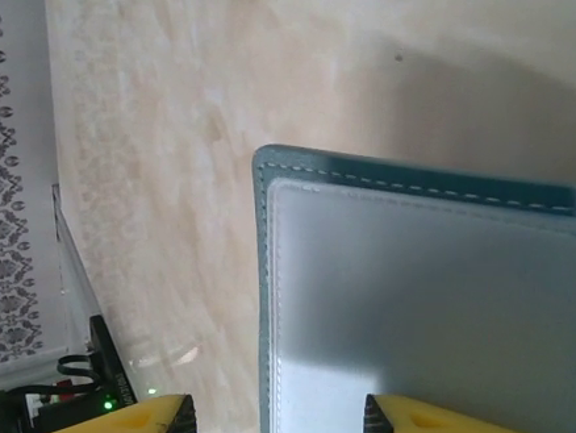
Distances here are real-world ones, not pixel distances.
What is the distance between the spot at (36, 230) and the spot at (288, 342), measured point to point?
approx. 620 millimetres
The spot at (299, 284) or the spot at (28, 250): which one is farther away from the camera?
the spot at (28, 250)
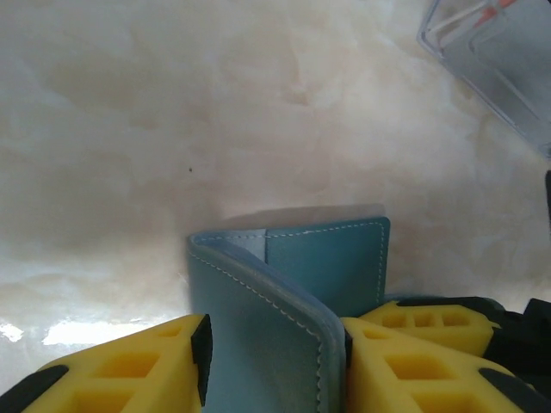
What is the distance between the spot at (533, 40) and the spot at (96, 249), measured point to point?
approx. 180 millimetres
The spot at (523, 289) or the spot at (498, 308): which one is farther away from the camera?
the spot at (523, 289)
